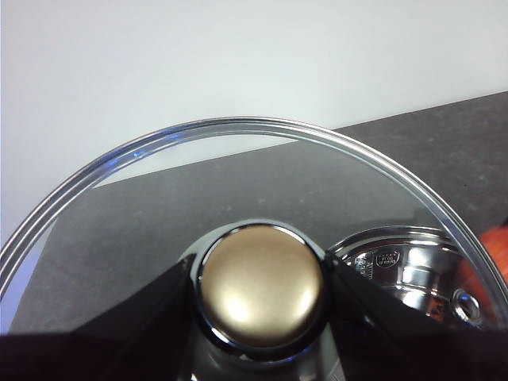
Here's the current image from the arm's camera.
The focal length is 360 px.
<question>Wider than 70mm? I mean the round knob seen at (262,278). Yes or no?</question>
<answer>no</answer>
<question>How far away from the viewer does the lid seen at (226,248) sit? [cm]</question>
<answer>It's roughly 10.7cm from the lens.</answer>
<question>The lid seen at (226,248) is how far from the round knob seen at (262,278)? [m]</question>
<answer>About 0.014m.</answer>
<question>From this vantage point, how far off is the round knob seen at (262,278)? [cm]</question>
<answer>The depth is 10.1cm.</answer>
